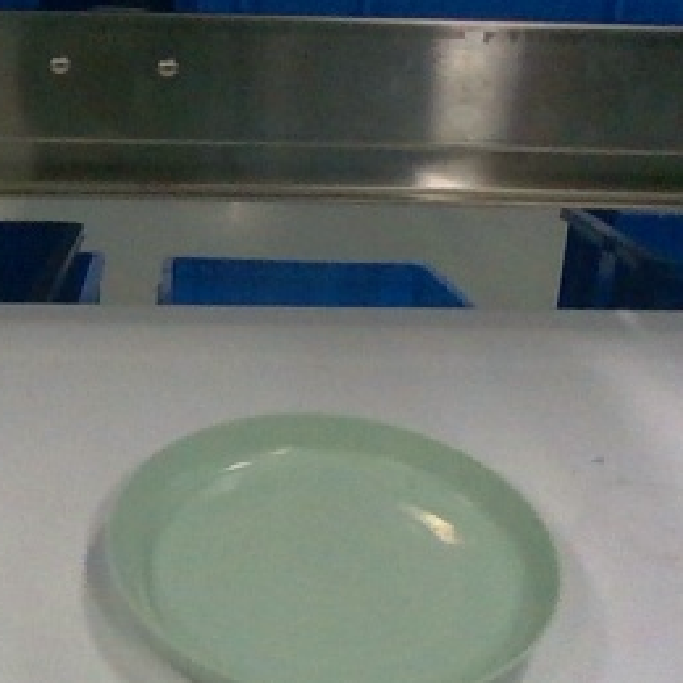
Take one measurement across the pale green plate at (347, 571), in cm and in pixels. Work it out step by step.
Actual span ≈ 18.1 cm
Endpoints: (104, 549), (557, 590)
Apparent span = √((557 − 104)² + (590 − 549)²) = 455 px
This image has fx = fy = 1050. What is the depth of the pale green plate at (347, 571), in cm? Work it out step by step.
Distance from the camera = focal length × actual span / apparent span = 1050 × 18.1 / 455 = 41.8 cm
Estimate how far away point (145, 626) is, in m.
0.387
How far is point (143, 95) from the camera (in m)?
0.565
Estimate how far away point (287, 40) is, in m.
0.553
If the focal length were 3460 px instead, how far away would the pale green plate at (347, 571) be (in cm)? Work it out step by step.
Distance from the camera = focal length × actual span / apparent span = 3460 × 18.1 / 455 = 137.6 cm
